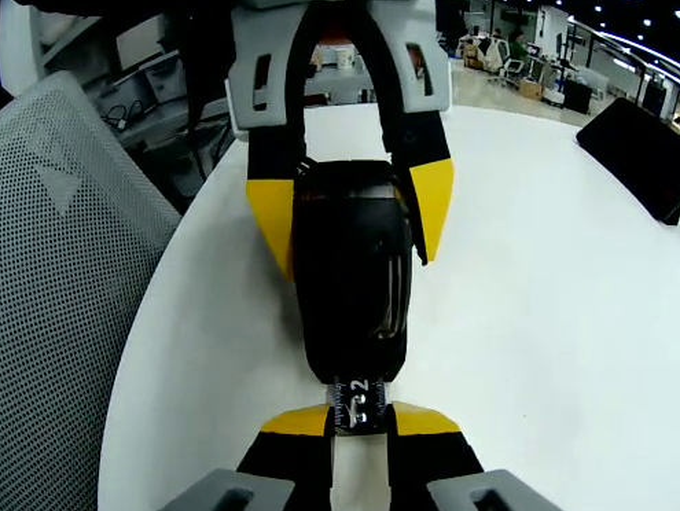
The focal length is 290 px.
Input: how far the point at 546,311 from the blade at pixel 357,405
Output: Roughly 0.135 metres
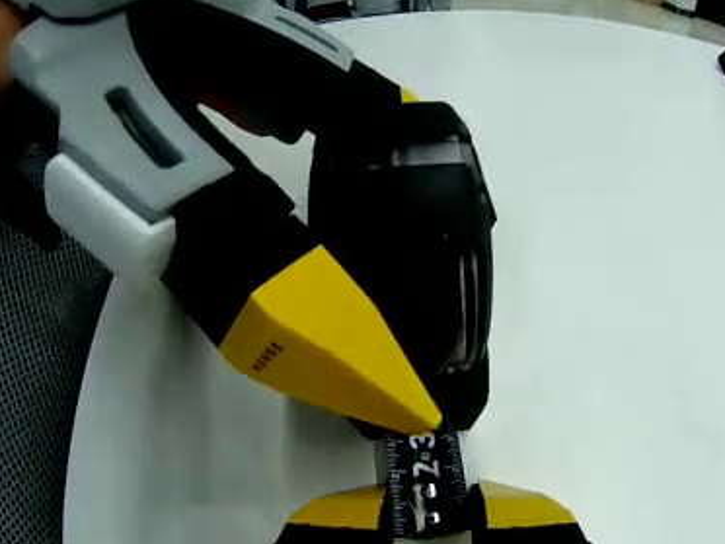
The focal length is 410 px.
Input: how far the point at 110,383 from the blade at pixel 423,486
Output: Roughly 0.146 metres
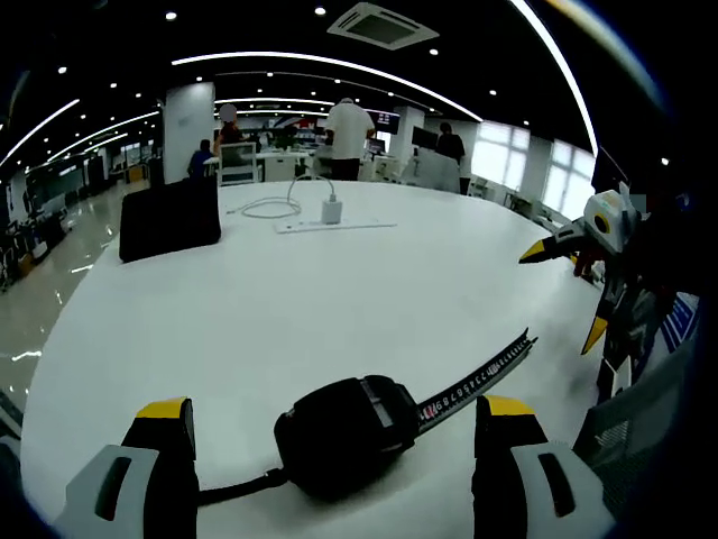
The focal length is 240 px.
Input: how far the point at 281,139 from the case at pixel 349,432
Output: Roughly 4.093 metres
